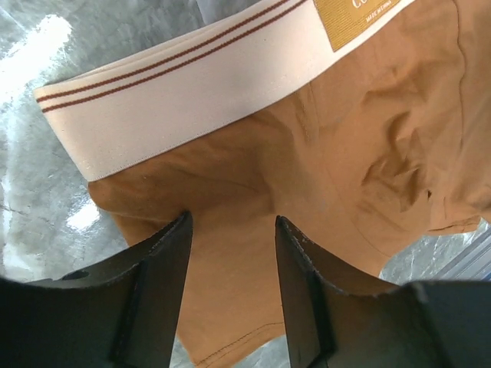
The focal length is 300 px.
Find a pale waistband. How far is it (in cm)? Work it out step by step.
Pixel: (176, 100)
Edges: (214, 23), (250, 114)
Size in the image = sqrt((250 - 214)^2 + (114 - 23)^2) = 98 px
Actual size ≈ 3.8 cm
Distance = focal length * actual size / size in the image = 300 * 3.8 / 98 = 11.6 cm
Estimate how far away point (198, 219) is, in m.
0.150
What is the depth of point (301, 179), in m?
0.160
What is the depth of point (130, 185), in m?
0.129
